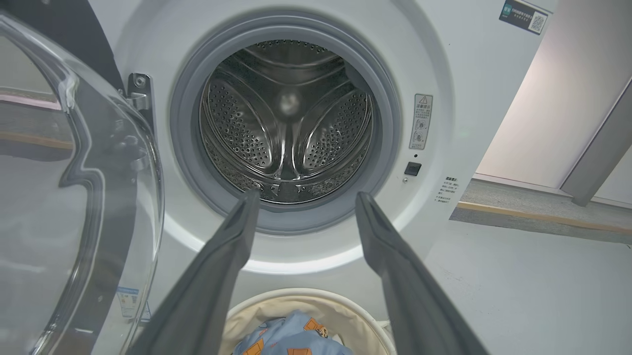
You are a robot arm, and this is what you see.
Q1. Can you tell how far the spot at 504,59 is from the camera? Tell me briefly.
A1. About 11.8 in from the camera.

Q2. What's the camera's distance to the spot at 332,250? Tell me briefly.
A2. I'd say 18.0 in.

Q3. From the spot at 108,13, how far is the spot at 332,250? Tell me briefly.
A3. I'd say 17.7 in.

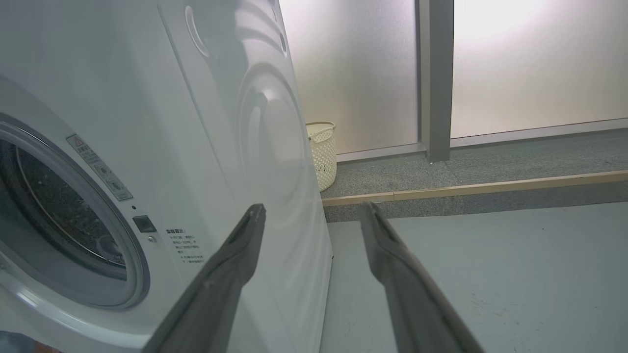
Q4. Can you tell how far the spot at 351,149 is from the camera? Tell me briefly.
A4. About 49.3 in from the camera.

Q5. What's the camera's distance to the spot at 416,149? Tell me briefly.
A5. I'd say 44.7 in.

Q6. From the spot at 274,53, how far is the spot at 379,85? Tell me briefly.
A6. I'd say 29.5 in.

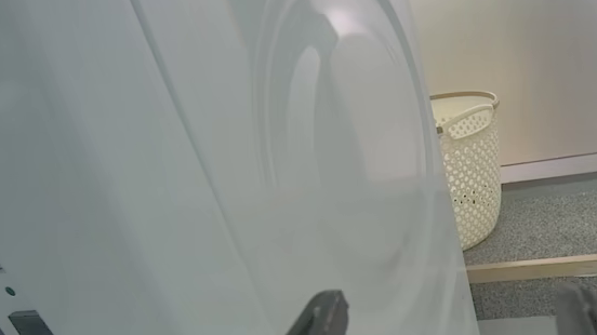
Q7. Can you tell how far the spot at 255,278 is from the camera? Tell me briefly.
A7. About 11.0 in from the camera.

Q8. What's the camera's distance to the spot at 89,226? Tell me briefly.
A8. I'd say 8.9 in.

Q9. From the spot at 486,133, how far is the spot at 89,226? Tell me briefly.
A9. I'd say 29.5 in.

